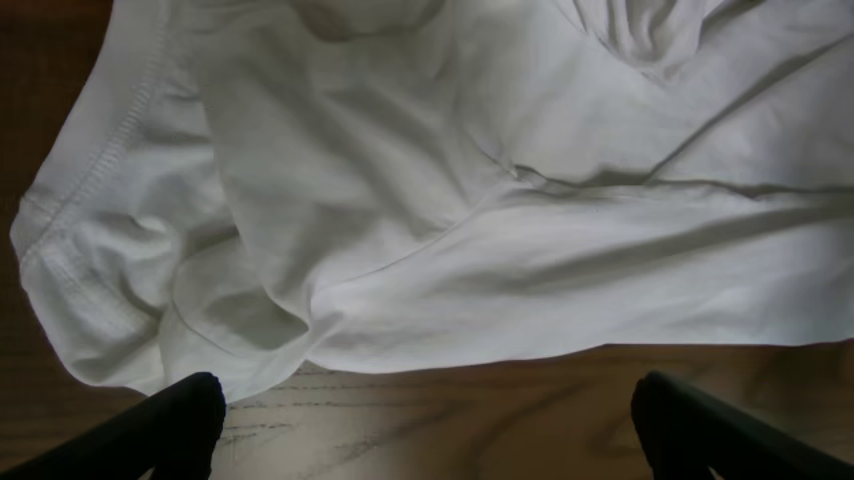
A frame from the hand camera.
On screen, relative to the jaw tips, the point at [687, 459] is lower.
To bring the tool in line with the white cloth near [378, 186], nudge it left.
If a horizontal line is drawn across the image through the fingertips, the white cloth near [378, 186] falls above it.
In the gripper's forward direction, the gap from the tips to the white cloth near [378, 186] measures 5.2 inches.
